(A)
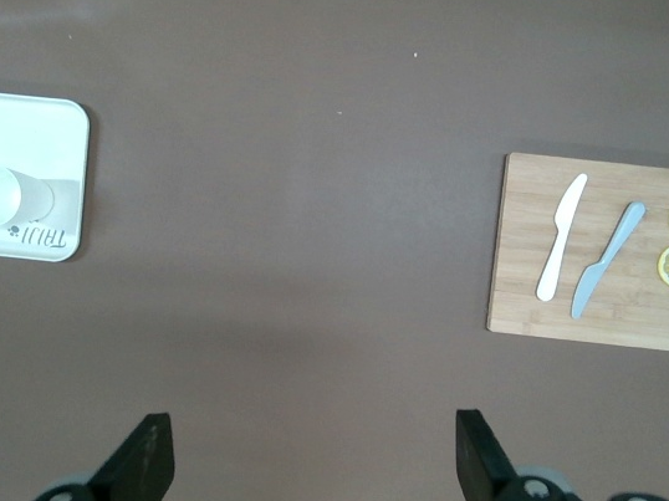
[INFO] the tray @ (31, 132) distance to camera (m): 0.661
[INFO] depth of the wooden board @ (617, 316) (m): 0.625
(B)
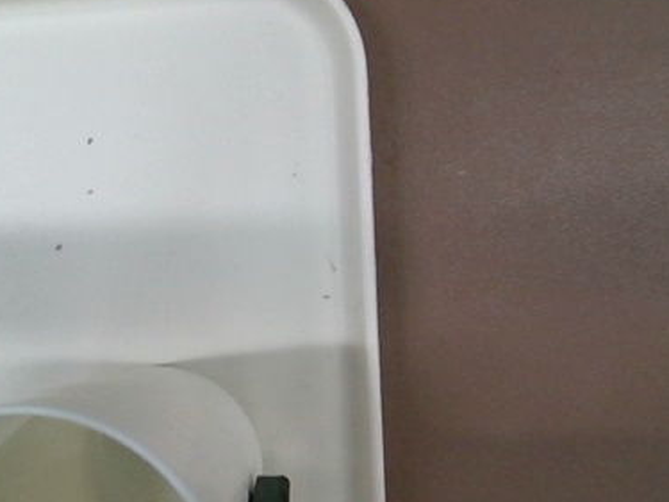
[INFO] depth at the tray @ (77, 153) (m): 0.194
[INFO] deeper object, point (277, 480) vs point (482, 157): point (482, 157)
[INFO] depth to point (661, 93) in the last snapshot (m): 0.193
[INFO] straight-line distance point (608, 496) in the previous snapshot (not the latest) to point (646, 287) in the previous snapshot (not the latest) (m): 0.292
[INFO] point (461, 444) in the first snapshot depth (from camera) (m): 0.141
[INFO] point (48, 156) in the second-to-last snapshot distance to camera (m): 0.661
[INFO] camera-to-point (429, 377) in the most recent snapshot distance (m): 0.197
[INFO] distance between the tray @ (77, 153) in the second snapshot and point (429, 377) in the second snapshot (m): 0.119
